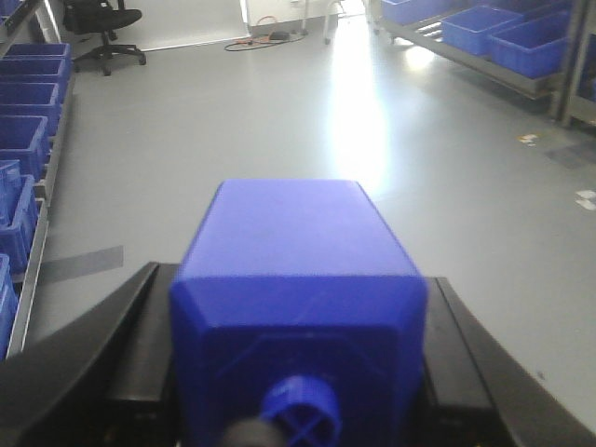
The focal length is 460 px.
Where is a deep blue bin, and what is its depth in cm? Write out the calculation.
Location: (299, 295)
Endpoints: (170, 313), (425, 313)
Apparent size = 425 - 170 = 255 px
Physical size ≈ 4.2 cm
Depth = focal length × physical size / apparent size = 460 × 4.2 / 255 = 7.6 cm
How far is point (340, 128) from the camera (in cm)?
257.3
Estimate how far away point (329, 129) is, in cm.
257.1
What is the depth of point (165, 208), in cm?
200.0
